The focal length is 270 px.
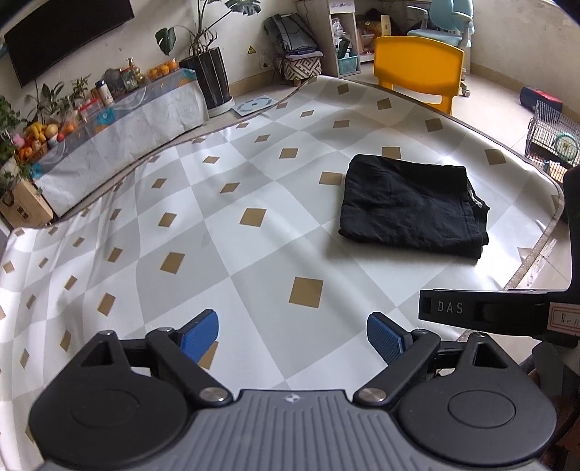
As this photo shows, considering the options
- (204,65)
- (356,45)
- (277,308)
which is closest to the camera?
(277,308)

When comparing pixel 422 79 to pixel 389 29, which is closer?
pixel 422 79

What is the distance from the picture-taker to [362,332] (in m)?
0.324

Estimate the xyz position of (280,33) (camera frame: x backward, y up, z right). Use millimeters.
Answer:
(-1501, 1589, -81)

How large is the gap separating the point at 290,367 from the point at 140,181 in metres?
0.737

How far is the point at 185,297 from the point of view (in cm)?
40.8

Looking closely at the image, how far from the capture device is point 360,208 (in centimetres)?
44.3

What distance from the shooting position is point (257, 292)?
1.283 feet

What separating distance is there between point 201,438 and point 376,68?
91.9 cm

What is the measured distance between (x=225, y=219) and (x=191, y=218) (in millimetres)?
128

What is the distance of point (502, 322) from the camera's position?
9.8 cm

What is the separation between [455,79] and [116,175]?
5.829ft

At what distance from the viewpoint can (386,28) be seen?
1.722 meters

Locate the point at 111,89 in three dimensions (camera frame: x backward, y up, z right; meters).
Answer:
(-1.237, 1.058, -1.179)

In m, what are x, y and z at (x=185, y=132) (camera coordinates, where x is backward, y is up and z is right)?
(-1.515, 0.763, -0.681)

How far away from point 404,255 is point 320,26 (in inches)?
78.66

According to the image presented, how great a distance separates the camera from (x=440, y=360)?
84 mm

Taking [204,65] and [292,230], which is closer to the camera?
[292,230]

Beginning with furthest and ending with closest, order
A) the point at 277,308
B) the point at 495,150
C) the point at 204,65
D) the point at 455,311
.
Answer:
the point at 204,65
the point at 495,150
the point at 277,308
the point at 455,311

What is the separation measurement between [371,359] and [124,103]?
1.704 meters

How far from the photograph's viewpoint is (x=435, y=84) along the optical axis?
585mm

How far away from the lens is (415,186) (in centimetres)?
45.6

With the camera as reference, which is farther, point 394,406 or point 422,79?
point 422,79
